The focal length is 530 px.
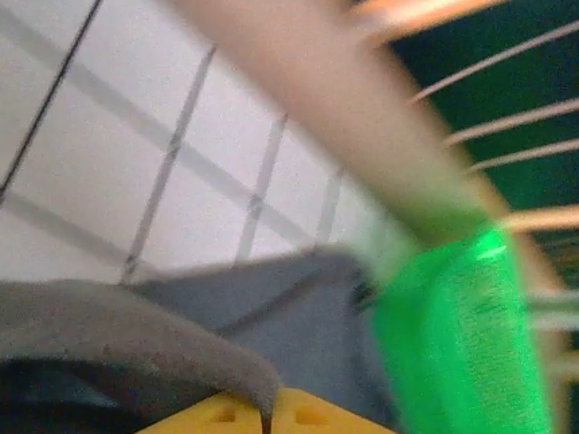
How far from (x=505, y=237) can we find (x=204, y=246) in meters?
0.420

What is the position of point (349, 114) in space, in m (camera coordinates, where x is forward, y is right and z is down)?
(0.530, 0.059, -0.100)

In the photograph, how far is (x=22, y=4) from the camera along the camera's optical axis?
1.061 ft

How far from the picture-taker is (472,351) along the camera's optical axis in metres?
0.737

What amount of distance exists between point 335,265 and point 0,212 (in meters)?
0.330

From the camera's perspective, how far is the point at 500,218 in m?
0.655

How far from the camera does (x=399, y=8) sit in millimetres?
407

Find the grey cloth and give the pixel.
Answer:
[67,335]

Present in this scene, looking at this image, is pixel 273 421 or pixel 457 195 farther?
pixel 457 195

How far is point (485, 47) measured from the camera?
425mm

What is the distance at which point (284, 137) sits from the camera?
20.24 inches

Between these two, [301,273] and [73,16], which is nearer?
[73,16]

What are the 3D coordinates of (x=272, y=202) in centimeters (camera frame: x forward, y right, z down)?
(49.0, -1.7, -1.3)

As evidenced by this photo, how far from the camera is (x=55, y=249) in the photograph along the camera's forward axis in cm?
32.5

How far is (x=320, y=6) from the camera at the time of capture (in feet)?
1.361

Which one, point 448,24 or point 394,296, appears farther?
point 394,296

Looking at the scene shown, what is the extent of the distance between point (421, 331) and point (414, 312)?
0.068 feet

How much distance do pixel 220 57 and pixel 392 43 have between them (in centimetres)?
14.4
